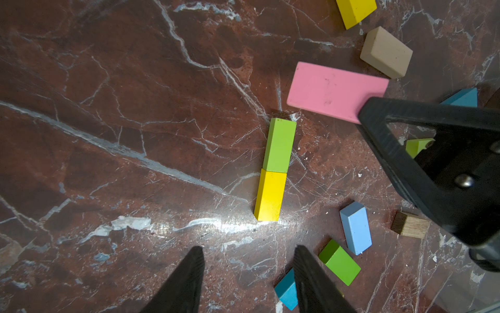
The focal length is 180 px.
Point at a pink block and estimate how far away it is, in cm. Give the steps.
Pixel: (330, 91)
Opposite edges: (292, 80), (367, 100)
Span in the image = √((367 − 292)² + (100 − 80)²) = 78 px
True span ≈ 5.1 cm
Distance = focal length × true span / span in the image = 180 × 5.1 / 78 = 11.8 cm
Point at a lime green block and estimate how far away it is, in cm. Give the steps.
Pixel: (334, 256)
Opposite edges: (331, 270), (348, 254)
Span in the image = √((348 − 331)² + (270 − 254)²) = 23 px
True span ≈ 2.9 cm
Distance = focal length × true span / span in the image = 180 × 2.9 / 23 = 22.7 cm
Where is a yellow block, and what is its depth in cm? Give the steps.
Pixel: (271, 184)
Opposite edges: (265, 220), (274, 171)
Span in the image = √((274 − 265)² + (220 − 171)²) = 50 px
True span ≈ 4.9 cm
Distance = focal length × true span / span in the image = 180 × 4.9 / 50 = 17.6 cm
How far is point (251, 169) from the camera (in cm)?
18.4
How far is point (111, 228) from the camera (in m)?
0.153
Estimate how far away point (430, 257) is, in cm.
31.7
